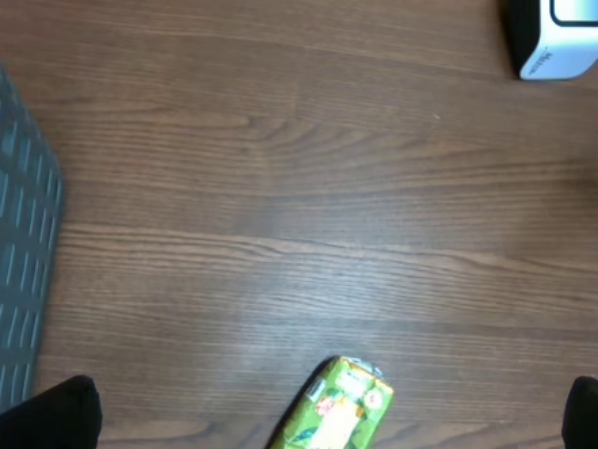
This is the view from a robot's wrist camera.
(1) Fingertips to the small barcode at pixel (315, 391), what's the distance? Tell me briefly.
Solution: The gap is 27.8 centimeters.
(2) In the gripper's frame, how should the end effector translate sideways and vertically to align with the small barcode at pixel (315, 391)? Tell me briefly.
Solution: You'd move 0.7 centimeters to the left and 19.3 centimeters down.
